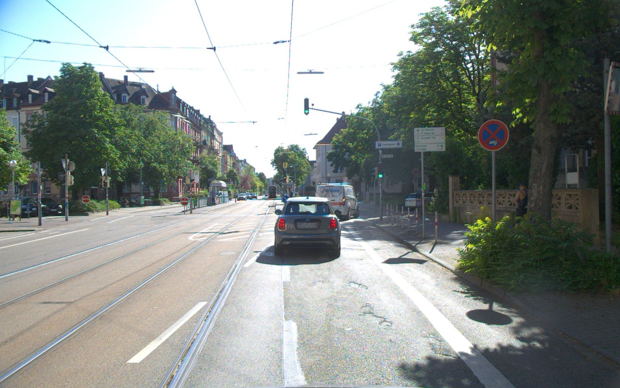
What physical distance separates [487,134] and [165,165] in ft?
199

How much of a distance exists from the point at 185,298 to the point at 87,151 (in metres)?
48.0

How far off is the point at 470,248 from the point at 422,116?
26.2m

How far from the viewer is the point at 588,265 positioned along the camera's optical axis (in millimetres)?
7982

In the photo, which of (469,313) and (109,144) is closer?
(469,313)

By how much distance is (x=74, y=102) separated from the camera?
47.1 meters

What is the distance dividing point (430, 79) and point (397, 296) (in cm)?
2868

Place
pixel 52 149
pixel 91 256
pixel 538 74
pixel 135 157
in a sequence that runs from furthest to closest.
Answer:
pixel 135 157
pixel 52 149
pixel 91 256
pixel 538 74

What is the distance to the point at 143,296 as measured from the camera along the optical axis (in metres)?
7.67

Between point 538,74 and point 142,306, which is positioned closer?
point 142,306

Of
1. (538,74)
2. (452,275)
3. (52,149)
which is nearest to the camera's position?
(538,74)

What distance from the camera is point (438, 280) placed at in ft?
30.9

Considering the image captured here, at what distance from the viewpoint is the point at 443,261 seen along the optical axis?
12.3m

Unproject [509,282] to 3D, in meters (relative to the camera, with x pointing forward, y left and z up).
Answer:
(8.20, -3.05, -1.37)

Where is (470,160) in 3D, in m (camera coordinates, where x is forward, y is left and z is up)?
(24.20, -7.20, 1.35)

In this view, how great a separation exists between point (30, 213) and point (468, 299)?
3662 centimetres

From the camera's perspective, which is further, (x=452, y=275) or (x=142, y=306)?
(x=452, y=275)

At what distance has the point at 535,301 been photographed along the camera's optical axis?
745 cm

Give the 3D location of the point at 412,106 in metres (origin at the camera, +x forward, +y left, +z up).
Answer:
(36.78, -6.90, 5.64)

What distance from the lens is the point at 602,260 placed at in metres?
7.86

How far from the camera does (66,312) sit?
6777 mm

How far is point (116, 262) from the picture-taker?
1157 cm

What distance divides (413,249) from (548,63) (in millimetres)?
7299
